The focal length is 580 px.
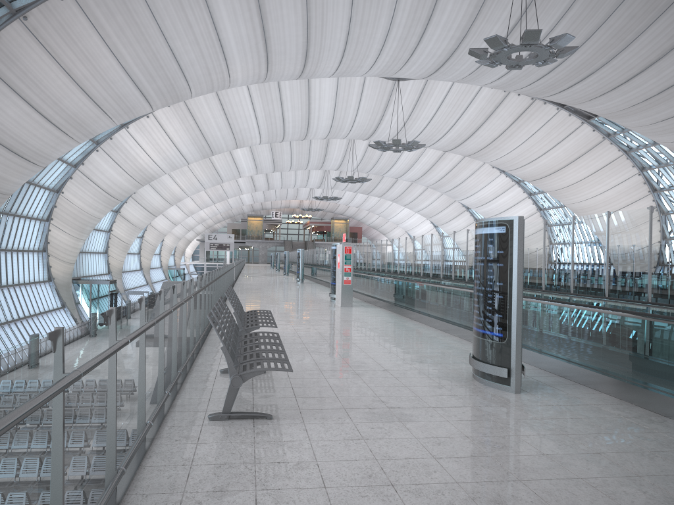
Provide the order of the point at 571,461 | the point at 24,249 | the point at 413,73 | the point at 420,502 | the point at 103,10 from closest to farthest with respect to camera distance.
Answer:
the point at 420,502
the point at 571,461
the point at 103,10
the point at 413,73
the point at 24,249

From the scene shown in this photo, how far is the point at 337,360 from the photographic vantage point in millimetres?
7975

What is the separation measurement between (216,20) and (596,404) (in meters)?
23.6

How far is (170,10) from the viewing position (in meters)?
23.8

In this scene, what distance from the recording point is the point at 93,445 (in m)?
3.08

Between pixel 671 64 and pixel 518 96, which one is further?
pixel 518 96

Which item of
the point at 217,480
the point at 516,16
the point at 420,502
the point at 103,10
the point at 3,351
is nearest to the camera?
the point at 3,351

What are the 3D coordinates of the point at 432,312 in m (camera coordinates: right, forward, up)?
(2.05, 12.51, -1.28)

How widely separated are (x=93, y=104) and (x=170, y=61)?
4.09 meters

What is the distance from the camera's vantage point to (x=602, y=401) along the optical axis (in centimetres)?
591

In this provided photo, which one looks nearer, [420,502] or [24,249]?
[420,502]

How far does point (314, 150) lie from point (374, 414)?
5874cm

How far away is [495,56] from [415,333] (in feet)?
49.1

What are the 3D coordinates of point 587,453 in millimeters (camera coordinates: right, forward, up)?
(1833, 4271, -1471)

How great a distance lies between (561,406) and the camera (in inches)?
224

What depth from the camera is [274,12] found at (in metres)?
25.3

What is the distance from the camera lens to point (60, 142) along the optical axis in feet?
92.2

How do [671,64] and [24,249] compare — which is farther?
[24,249]

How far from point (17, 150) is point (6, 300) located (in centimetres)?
1349

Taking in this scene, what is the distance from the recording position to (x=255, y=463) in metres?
3.91

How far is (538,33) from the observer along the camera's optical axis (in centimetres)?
2027

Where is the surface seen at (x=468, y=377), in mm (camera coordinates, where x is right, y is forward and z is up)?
(1573, 6958, -1495)

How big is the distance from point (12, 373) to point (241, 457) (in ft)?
7.55
